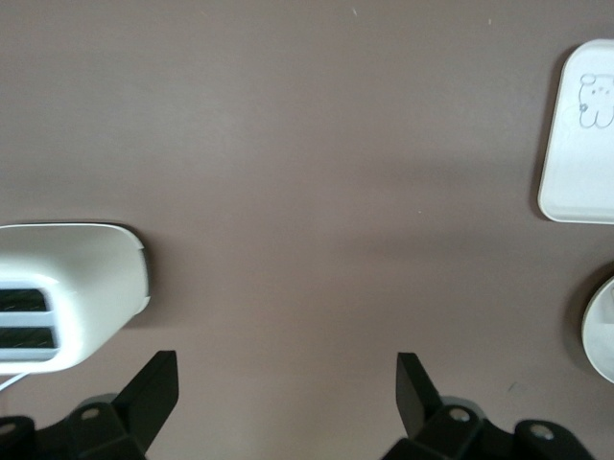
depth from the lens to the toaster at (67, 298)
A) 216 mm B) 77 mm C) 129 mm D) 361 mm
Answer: D
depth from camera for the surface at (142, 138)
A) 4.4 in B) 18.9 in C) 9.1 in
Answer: B
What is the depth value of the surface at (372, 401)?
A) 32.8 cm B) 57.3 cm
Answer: B
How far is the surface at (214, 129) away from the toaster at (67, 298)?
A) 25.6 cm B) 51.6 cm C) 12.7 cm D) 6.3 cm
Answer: A
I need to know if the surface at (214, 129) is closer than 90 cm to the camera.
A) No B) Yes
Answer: B
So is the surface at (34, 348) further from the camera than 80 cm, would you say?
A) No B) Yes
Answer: A
